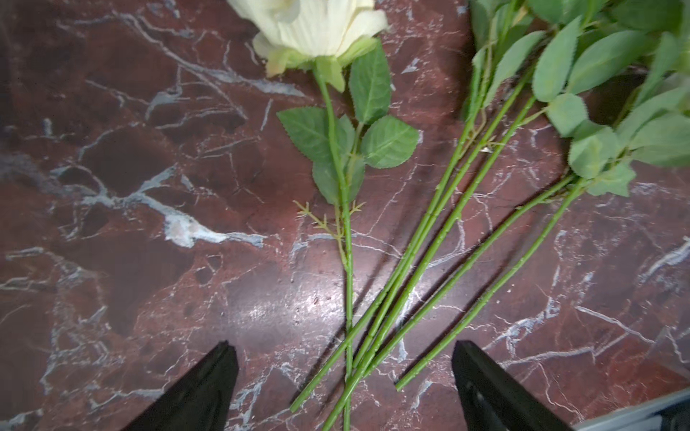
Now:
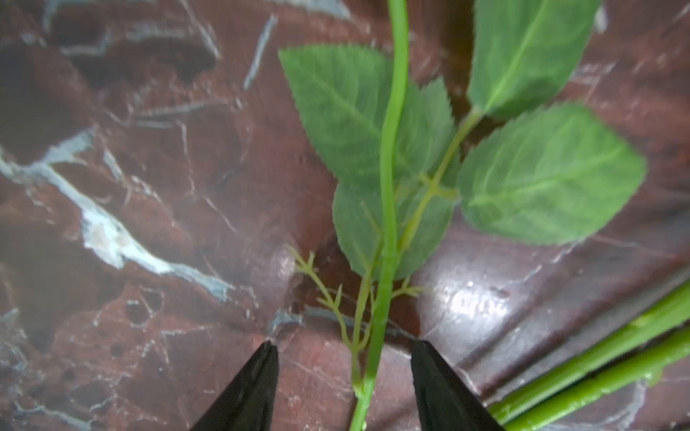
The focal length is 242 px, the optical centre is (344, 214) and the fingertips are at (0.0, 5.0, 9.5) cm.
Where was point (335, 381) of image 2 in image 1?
[333, 275]
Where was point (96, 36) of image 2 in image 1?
[178, 118]
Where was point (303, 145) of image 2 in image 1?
[293, 151]
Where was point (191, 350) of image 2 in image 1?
[243, 289]
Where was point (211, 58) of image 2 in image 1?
[242, 119]
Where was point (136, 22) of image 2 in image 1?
[201, 108]
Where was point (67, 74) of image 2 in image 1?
[159, 138]
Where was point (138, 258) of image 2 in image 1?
[204, 236]
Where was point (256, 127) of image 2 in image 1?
[269, 147]
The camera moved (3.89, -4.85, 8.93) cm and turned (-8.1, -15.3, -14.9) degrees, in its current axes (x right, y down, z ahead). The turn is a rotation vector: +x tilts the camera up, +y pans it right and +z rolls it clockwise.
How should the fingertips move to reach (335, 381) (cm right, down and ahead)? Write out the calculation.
Same point in image 1: (333, 275)
Lens distortion: small
Without the rotation = (333, 275) rotated by (8.1, 15.3, 14.9) degrees = (386, 244)
Shift in y = 244 - 381 = -137 px
Pixels from centre = 244 - 214 = 30 px
Depth = (focal length * move down - pixels from centre * move ahead) / shift = (242 * (-4.85) - 30 * 8.93) / (-137) = (-1173.7 - 267.9) / (-137) = -1441.6 / (-137) = 10.5 cm
Right of the camera ~ -0.4 cm
Down from the camera ~ 6.8 cm
Offset = (right, down, depth) - fingertips = (-0.4, 6.8, 10.5) - (0.0, 5.0, 9.5) = (-0.4, 1.8, 1.0) cm
Between the fingers? no
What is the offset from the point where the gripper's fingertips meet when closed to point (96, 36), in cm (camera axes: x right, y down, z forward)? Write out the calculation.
Same point in image 1: (178, 118)
Lens distortion: small
Without the rotation = (178, 118) rotated by (8.1, 15.3, 14.9) degrees = (282, 60)
Shift in x = 282 - 96 = 186 px
Pixels from centre = 282 - 344 = -62 px
Depth = (focal length * move right - pixels from centre * move ahead) / shift = (242 * 3.89 - (-62) * 8.93) / 186 = (941.38 - (-553.66)) / 186 = 1495.04 / 186 = 8.0 cm
Right of the camera ~ -8.2 cm
Down from the camera ~ -5.6 cm
Offset = (right, down, depth) - fingertips = (-8.2, -5.6, 8.0) - (0.0, 5.0, 9.5) = (-8.2, -10.6, -1.5) cm
Between the fingers? no
